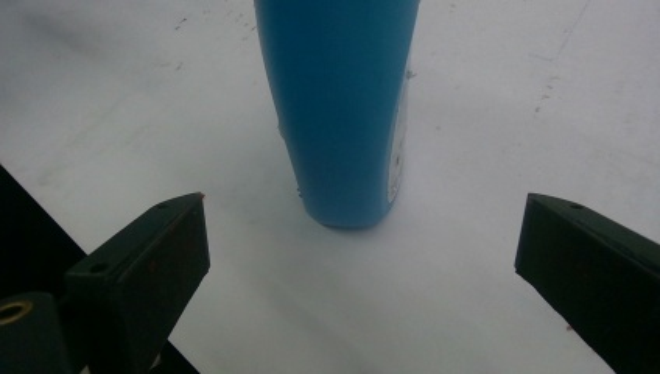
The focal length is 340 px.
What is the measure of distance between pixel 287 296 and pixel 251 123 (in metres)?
0.165

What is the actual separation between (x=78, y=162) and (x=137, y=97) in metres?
0.088

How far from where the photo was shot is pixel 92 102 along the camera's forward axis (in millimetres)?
362

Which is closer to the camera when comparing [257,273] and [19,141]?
[257,273]

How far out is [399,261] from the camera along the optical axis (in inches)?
9.07

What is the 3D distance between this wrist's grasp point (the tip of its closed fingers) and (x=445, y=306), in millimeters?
136

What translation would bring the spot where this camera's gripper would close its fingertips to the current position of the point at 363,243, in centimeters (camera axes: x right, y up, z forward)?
(1.5, -3.4, 12.7)

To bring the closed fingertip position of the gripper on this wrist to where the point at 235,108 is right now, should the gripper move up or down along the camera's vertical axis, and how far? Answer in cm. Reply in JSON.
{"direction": "up", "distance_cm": 8.3}

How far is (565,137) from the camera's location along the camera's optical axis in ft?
0.872

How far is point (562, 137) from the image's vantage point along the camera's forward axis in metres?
0.266

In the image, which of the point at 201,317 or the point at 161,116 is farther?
the point at 161,116

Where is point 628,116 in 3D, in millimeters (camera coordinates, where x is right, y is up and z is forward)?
(239, 56, 269)

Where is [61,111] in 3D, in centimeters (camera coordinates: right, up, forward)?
(-28.9, 8.1, 36.2)

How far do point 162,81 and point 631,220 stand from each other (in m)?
0.429

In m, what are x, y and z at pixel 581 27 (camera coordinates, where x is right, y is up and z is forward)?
(0.241, 0.152, 0.321)

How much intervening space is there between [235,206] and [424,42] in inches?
9.47

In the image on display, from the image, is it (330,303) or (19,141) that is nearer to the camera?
(330,303)

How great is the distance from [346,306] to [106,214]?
0.708ft

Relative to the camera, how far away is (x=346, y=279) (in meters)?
0.227

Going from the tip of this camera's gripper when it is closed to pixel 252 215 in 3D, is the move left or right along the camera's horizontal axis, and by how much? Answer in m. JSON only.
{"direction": "left", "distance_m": 0.069}

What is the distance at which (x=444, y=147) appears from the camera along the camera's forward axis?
0.275m

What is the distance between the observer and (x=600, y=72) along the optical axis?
0.968ft

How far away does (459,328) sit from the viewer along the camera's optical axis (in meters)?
0.203

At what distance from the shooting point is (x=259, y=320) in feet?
0.726

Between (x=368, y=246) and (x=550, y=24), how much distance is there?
11.45 inches
